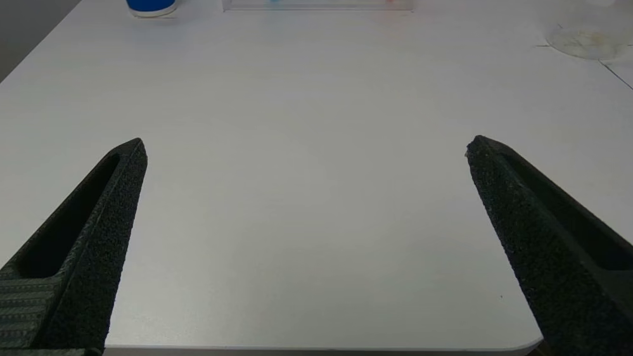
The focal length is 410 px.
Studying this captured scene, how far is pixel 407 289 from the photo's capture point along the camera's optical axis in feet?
0.791

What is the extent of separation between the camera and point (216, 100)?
36.5 cm

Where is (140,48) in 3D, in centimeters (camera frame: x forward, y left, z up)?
(43.1, 19.5, 14.4)

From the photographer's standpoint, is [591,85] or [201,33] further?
[201,33]

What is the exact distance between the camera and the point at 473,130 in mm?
349

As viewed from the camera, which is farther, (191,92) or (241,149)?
(191,92)

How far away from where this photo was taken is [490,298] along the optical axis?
0.787 ft

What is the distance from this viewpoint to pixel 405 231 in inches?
10.64

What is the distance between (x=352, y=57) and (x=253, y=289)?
0.284 m

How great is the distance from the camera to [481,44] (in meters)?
0.462

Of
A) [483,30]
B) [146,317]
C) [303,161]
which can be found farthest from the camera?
[483,30]

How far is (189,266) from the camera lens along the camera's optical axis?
24.2cm

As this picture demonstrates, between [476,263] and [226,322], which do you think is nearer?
[226,322]

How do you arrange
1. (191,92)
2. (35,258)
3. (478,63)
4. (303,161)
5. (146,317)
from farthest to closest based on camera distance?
(478,63), (191,92), (303,161), (146,317), (35,258)

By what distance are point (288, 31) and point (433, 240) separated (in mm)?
313

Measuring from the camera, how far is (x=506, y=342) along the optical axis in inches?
8.72

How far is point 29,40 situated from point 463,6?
77.8cm

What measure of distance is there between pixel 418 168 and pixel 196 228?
6.58 inches

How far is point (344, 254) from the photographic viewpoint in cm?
25.5

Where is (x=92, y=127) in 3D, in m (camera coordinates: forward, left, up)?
(0.329, 0.190, 0.043)

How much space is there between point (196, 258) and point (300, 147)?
0.400 ft

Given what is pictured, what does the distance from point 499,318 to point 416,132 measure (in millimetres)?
161

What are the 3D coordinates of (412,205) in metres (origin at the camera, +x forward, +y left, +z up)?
(0.287, -0.065, -0.018)
